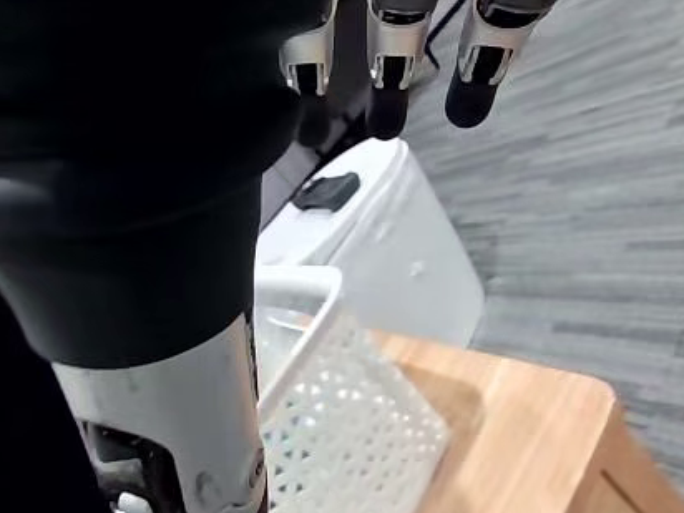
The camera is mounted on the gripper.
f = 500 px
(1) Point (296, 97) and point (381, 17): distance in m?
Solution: 0.088m
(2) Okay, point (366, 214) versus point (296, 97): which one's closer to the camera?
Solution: Point (296, 97)
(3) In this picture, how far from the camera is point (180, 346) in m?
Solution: 0.070m
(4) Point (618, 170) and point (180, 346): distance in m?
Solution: 1.130m
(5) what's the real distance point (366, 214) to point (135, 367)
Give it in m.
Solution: 0.803m
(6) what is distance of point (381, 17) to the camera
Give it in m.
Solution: 0.143m
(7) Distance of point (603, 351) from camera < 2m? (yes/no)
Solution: Yes
